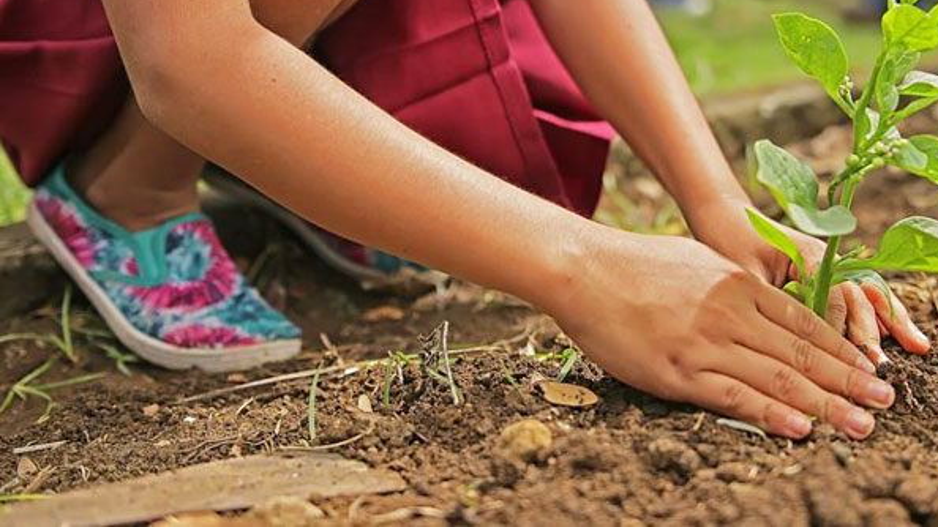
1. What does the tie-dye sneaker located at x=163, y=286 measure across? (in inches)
3.8 inches.
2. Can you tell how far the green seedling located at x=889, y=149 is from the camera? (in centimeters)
93.6 centimeters.
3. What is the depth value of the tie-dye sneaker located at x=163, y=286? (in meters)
1.240 meters.
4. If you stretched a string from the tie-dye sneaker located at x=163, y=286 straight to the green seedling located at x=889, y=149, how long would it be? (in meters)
0.515 meters.
